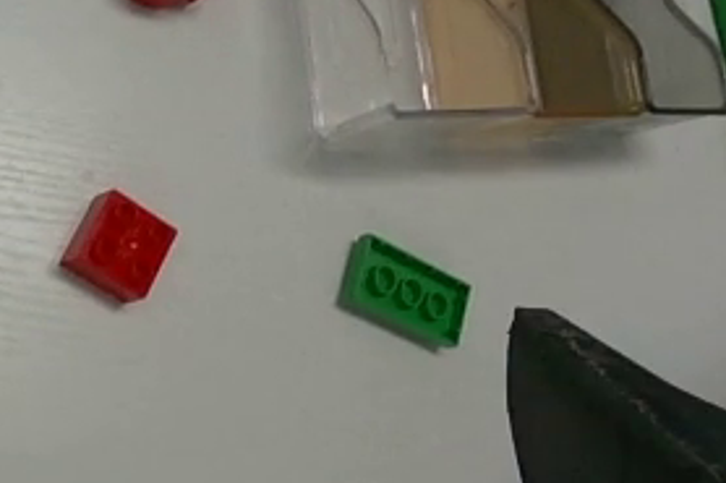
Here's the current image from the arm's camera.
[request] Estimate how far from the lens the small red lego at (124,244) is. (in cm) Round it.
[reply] It's 39 centimetres away.
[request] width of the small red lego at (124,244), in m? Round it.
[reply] 0.03 metres
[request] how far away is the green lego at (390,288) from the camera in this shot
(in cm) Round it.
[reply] Estimated at 47 centimetres.
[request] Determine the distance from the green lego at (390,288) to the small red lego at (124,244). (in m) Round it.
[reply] I'd say 0.14 metres.
